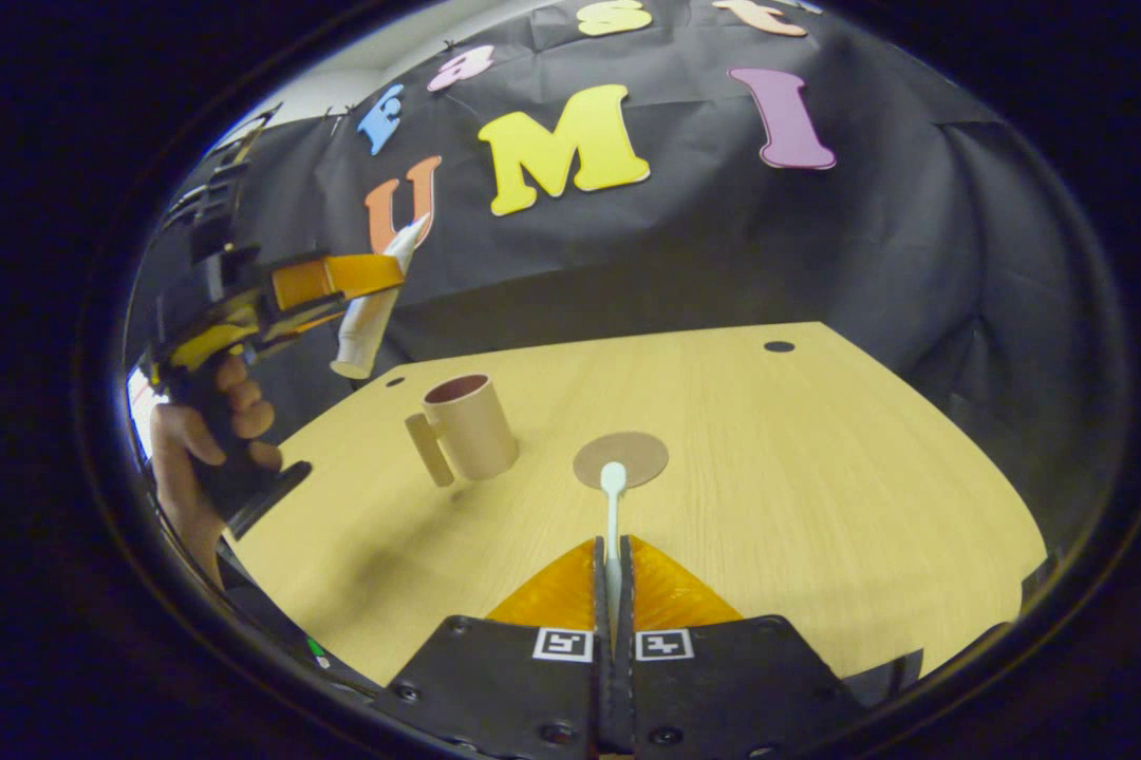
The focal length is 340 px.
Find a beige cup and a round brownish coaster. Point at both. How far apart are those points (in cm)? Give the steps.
Beige cup: at (463, 429), depth ≈ 28.8 cm
Round brownish coaster: at (637, 450), depth ≈ 33.2 cm
Gap across the image ≈ 16.5 cm
Depth gap = 33.2 − 28.8 = 4.4 cm
Straight-line distance = √(gap across the image² + depth gap²) = √(16.5² + 4.4²) = 17.1 cm
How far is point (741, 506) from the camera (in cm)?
23.6
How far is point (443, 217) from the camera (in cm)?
67.0
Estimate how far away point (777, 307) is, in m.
0.632
